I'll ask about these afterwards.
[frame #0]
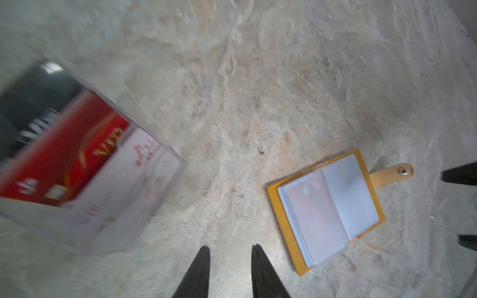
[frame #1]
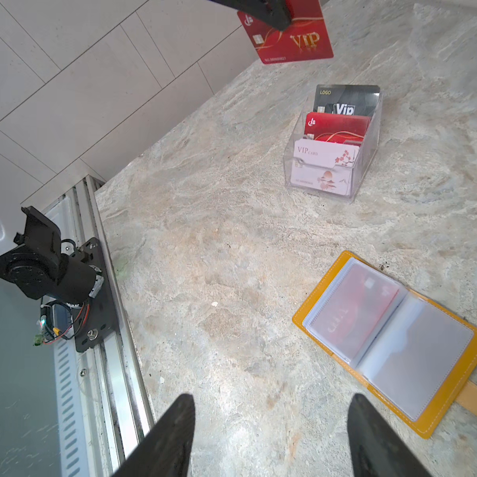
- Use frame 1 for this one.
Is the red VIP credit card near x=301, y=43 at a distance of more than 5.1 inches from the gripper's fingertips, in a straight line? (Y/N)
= Y
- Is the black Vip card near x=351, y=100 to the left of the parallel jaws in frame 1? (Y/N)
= N
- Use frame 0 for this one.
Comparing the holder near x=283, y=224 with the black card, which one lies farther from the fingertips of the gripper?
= black card
